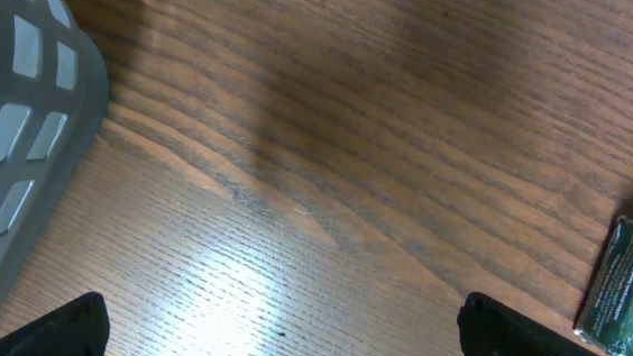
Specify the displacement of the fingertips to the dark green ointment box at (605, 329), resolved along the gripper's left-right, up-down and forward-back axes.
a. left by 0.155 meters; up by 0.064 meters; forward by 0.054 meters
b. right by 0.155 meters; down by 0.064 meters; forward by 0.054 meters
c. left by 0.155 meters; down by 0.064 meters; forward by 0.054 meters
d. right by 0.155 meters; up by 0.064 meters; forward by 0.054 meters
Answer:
b
